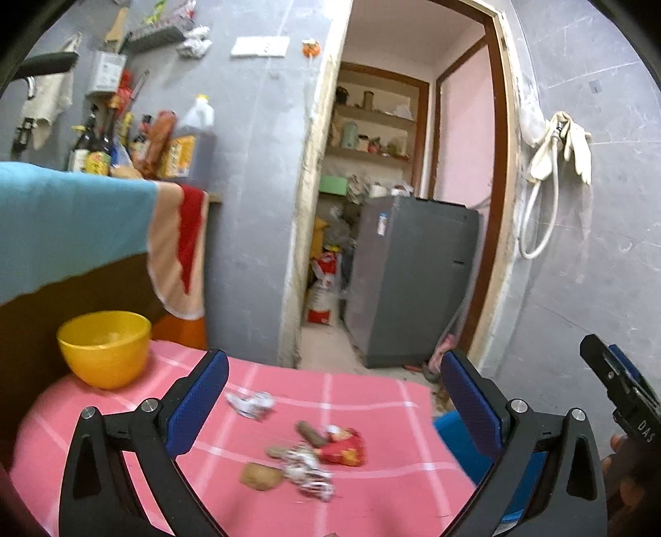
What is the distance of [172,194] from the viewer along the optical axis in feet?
1.161

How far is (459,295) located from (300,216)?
927mm

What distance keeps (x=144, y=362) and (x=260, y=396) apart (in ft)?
0.511

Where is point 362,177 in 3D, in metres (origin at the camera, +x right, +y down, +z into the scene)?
(0.239, -0.807, 1.898)

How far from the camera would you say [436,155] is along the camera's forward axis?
5.400ft

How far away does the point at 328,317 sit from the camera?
5.480 ft

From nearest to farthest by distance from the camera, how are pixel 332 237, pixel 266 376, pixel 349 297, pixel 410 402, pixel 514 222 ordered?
pixel 410 402, pixel 266 376, pixel 514 222, pixel 349 297, pixel 332 237

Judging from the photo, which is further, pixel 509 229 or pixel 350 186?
pixel 350 186

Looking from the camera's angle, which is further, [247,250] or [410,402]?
[247,250]

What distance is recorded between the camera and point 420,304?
1162 millimetres

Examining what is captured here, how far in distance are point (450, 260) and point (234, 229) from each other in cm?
96.4

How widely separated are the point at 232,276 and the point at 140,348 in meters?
0.468

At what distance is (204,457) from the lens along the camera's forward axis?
0.173 metres

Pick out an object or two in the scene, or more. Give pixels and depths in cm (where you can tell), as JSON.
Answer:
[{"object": "white crumpled wrapper", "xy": [250, 404], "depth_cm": 25.0}, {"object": "pink checked tablecloth", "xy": [372, 397], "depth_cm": 30.7}, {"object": "red wrapper", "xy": [345, 448], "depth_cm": 19.8}, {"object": "silver wrapper", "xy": [308, 469], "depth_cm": 17.2}, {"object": "grey appliance", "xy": [409, 281], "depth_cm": 112.3}, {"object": "yellow bowl", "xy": [103, 349]}]

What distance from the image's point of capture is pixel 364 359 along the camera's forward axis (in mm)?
1222

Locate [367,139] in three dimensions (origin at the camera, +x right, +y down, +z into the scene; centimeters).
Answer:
(28.2, -112.1, 180.9)

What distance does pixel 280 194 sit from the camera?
0.639 meters

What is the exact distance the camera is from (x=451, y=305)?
1.183m
